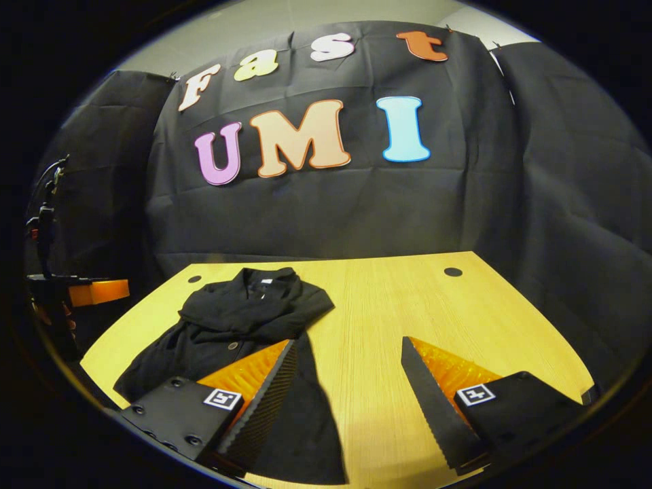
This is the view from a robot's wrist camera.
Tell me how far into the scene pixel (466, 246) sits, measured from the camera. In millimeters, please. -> Its depth is about 753 millimeters.
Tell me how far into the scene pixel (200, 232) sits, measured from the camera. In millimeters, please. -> Its depth is about 1033 millimeters.
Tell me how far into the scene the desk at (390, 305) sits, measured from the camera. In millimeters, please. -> Its depth is about 467 millimeters.
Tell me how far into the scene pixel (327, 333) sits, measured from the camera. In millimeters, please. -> Its depth is about 399 millimeters.
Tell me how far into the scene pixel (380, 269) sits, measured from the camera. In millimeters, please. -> Its depth is about 653 millimeters.
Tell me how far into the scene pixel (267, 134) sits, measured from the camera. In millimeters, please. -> Its depth is about 789 millimeters.
